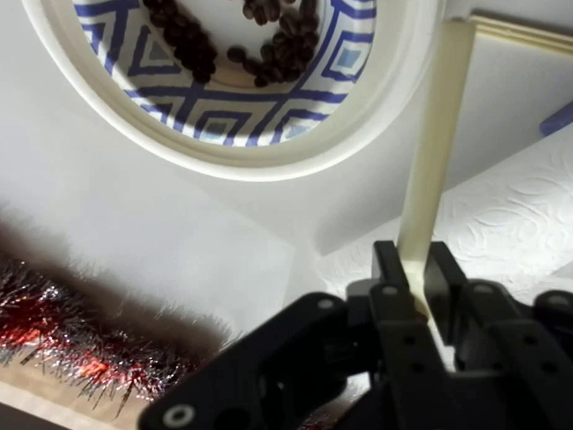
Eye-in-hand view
est. distance the spoon at (435, 141) to the surface at (321, 20): 5.5 inches.
range delta the surface at (165, 79) minus the spoon at (435, 141): 5.1 inches.
the surface at (13, 375) distance to camera: 20.1 inches.
closer one (the surface at (500, 409), the surface at (321, 20)): The surface at (500, 409).
the surface at (399, 18) depth: 9.1 inches.
